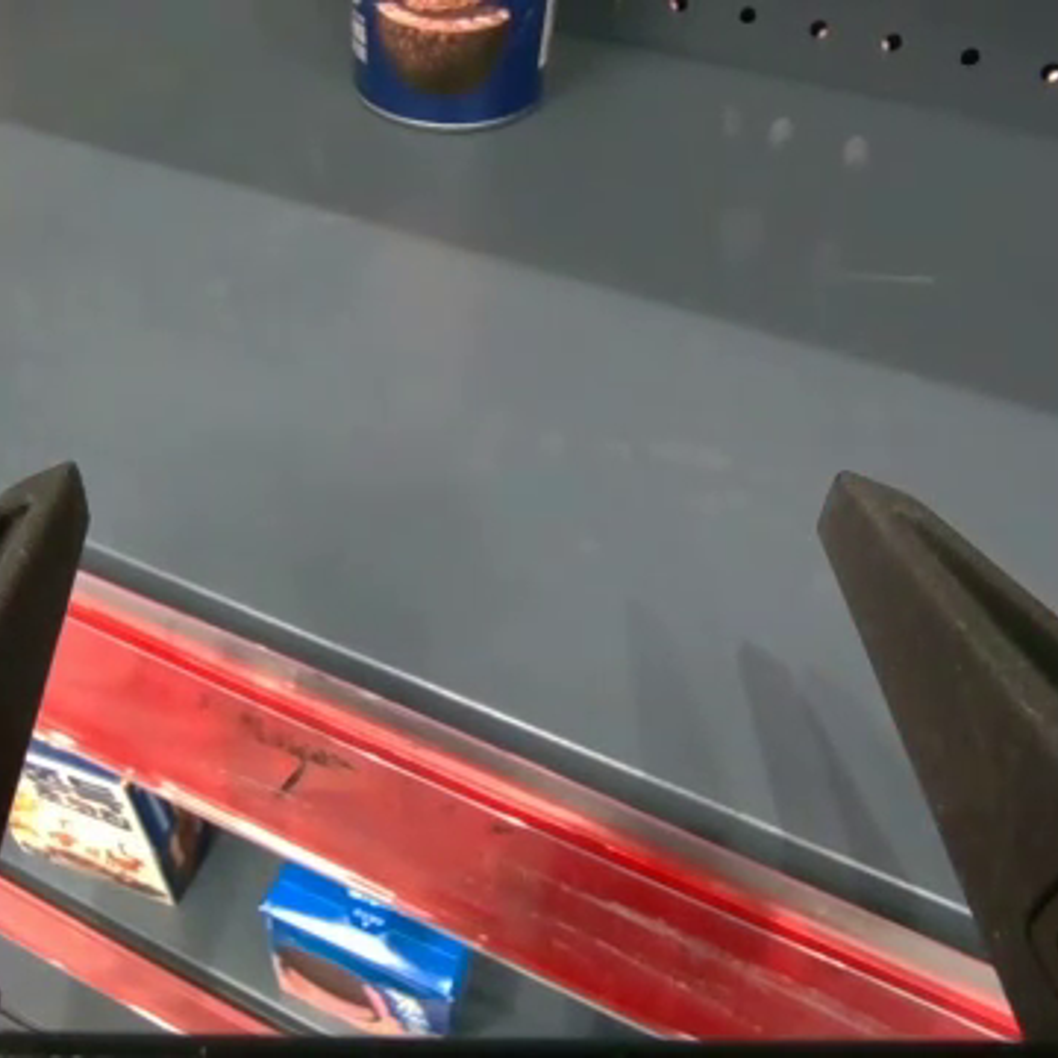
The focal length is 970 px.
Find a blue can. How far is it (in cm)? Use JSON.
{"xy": [451, 54], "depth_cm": 27.6}
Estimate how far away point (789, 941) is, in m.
0.153
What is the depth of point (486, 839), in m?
0.169
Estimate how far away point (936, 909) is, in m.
0.151
